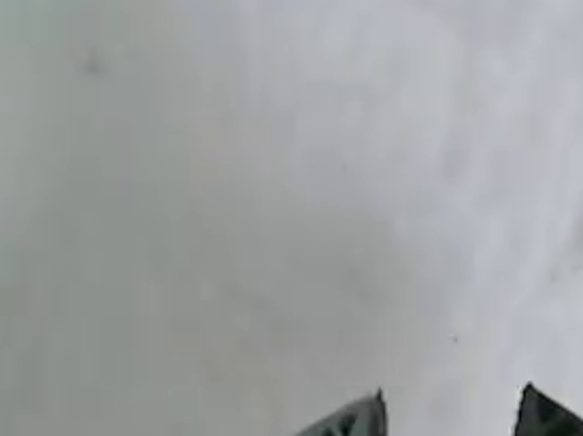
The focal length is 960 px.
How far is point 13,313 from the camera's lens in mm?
196

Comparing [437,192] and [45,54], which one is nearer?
[437,192]

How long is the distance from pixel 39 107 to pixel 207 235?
44mm

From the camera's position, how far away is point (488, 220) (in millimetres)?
170

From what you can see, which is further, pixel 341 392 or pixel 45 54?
pixel 45 54

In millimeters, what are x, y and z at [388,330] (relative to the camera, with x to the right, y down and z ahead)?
(17, 20, 173)

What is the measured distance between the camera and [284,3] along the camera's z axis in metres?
0.19

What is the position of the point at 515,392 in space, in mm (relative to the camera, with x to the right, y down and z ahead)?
(39, 31, 165)

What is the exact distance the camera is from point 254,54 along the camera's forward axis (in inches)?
7.42

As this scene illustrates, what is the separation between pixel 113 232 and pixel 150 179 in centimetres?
1.2

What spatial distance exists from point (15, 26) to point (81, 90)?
0.02m

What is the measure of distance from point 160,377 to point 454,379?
0.182 ft

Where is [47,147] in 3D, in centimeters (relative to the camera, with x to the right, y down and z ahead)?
(-4.7, -1.4, 19.8)

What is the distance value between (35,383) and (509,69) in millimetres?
108

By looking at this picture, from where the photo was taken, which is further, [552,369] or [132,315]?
[132,315]

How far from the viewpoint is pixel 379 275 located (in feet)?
0.57

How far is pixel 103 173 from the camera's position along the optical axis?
19.4 centimetres

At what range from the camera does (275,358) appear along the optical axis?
17.9 centimetres

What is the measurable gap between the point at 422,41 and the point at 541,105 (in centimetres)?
2.6

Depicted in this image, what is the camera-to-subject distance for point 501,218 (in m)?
0.17

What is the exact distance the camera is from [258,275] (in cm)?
18.2
